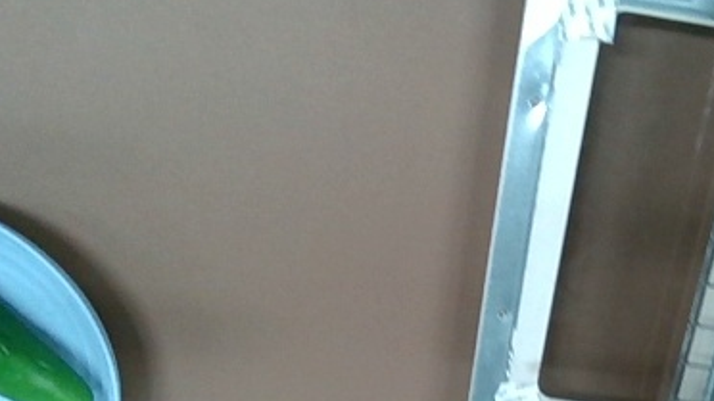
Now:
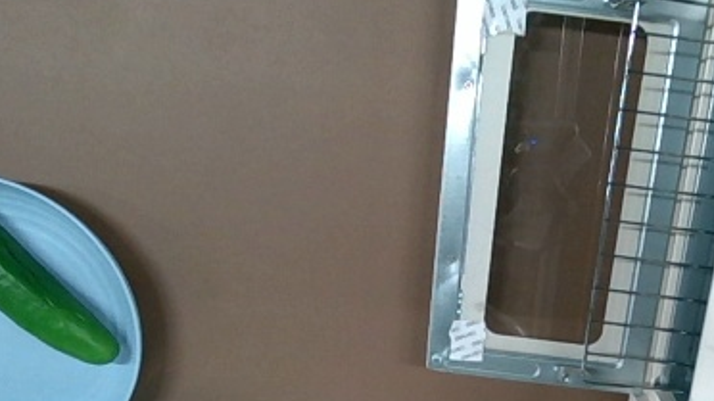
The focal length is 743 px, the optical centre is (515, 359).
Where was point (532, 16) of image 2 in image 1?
[623, 17]
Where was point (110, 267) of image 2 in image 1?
[76, 301]
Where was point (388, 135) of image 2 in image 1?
[427, 153]
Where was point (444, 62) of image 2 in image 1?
[503, 65]
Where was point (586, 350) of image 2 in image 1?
out of view
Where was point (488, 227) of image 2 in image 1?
[549, 275]
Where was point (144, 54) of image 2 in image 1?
[117, 40]
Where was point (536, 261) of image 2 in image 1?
[597, 308]
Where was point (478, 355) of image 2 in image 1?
out of view
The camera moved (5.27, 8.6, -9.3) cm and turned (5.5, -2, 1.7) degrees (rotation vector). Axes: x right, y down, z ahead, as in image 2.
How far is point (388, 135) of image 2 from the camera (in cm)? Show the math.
Same point in image 1: (427, 153)
Lens distortion: small
Corrected for the turn = (427, 153) rotated by (-5.5, 2, -1.7) degrees = (450, 231)
Disparity in y = 231 - 135 = 96 px
Pixels from centre = 231 - 359 = -128 px
Depth = (focal length * move down - pixels from centre * move ahead) / disparity = (743 * 8.6 - (-128) * (-9.3)) / 96 = (6389.8 - 1190.4) / 96 = 5199.4 / 96 = 54.2 cm
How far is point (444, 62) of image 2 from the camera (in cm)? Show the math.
Same point in image 1: (503, 65)
Lens distortion: small
Corrected for the turn = (503, 65) rotated by (-5.5, 2, -1.7) degrees = (522, 145)
Disparity in y = 145 - 62 = 83 px
Pixels from centre = 145 - 359 = -214 px
Depth = (focal length * move down - pixels from centre * move ahead) / disparity = (743 * 8.6 - (-214) * (-9.3)) / 83 = (6389.8 - 1990.2) / 83 = 4399.6 / 83 = 53.0 cm
